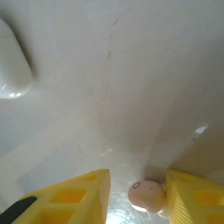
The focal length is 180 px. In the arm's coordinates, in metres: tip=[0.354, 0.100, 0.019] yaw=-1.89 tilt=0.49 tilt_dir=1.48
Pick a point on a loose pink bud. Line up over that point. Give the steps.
Loose pink bud: pixel (147, 196)
Going straight down, the gripper lands at: (138, 177)
Offset right in the image ≈ 0.008 m
Offset up in the image ≈ -0.003 m
Image right, in the arm's axes = (cos(yaw), sin(yaw)) = (cos(-1.89), sin(-1.89)) = (-0.314, -0.949)
Image up, in the arm's axes = (-sin(yaw), cos(yaw)) = (0.949, -0.314)
Move = offset right × image right + offset up × image up = 0.008 × (-0.314, -0.949) + (-0.003) × (0.949, -0.314) = (-0.005, -0.007) m
Goal = tip + move = (0.354, 0.100) + (-0.005, -0.007) = (0.349, 0.093) m
Distance to move = √((-0.005)² + (-0.007)²) = 0.009 m
Lined up already (within 0.02 m)? 0.009 < 0.02, so yes
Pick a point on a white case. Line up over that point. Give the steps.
White case: pixel (5, 69)
Going straight down, the gripper lands at: (138, 177)
Offset right in the image ≈ -0.068 m
Offset up in the image ≈ 0.049 m
Image right, in the arm's axes = (cos(yaw), sin(yaw)) = (cos(-1.89), sin(-1.89)) = (-0.314, -0.949)
Image up, in the arm's axes = (-sin(yaw), cos(yaw)) = (0.949, -0.314)
Move = offset right × image right + offset up × image up = -0.068 × (-0.314, -0.949) + 0.049 × (0.949, -0.314) = (0.068, 0.049) m
Goal = tip + move = (0.354, 0.100) + (0.068, 0.049) = (0.422, 0.149) m
Distance to move = √(0.068² + 0.049²) = 0.084 m
Lined up already (within 0.02 m)? 0.084 ≥ 0.02, so no
